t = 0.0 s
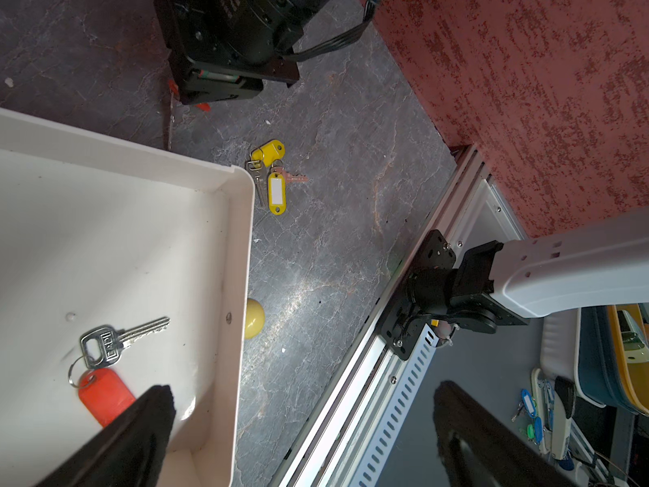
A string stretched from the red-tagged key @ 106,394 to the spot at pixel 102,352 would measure 1.0in.
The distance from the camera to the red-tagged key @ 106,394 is 6.7in.
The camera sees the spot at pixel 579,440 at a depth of 24.9in.
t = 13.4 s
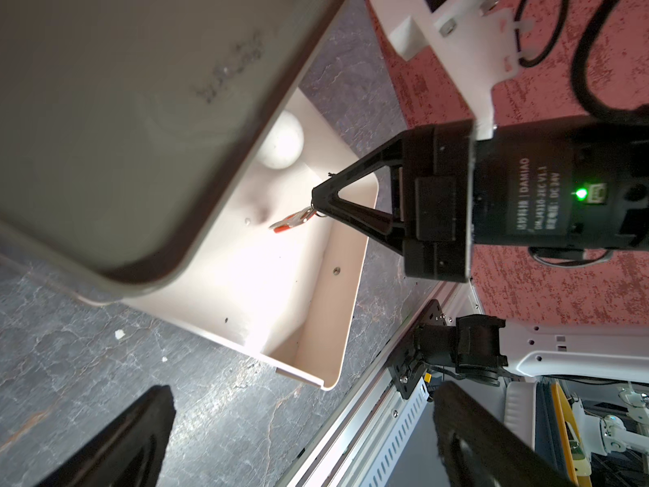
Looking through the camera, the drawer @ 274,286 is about 9.7in away.
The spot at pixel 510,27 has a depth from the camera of 5.4in.
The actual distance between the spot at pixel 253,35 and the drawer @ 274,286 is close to 7.2in.
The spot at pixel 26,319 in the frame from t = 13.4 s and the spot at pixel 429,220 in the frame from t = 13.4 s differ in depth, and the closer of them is the spot at pixel 429,220 in the frame from t = 13.4 s.
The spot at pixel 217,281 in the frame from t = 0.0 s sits 8.7in from the camera.
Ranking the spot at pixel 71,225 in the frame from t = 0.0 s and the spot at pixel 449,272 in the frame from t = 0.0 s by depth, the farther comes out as the spot at pixel 449,272 in the frame from t = 0.0 s.
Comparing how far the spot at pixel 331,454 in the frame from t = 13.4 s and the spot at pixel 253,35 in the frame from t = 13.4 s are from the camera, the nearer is the spot at pixel 253,35 in the frame from t = 13.4 s.
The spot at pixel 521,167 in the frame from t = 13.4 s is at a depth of 4.9in.
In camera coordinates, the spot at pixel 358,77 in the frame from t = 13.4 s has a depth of 21.4in.
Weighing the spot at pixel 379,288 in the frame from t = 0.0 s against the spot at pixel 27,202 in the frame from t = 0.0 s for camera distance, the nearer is the spot at pixel 27,202 in the frame from t = 0.0 s.
